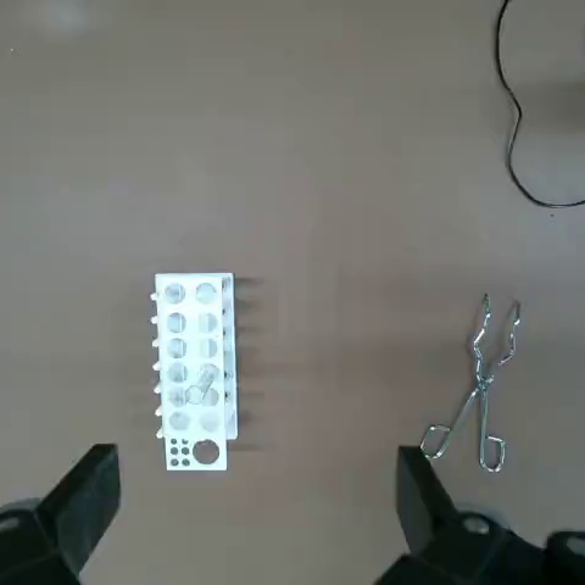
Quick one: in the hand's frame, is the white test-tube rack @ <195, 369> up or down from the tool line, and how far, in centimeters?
Down 7.5 centimeters.
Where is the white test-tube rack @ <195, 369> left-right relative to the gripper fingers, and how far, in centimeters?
Left 9.9 centimeters.
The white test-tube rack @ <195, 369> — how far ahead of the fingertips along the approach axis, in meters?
0.363 meters.
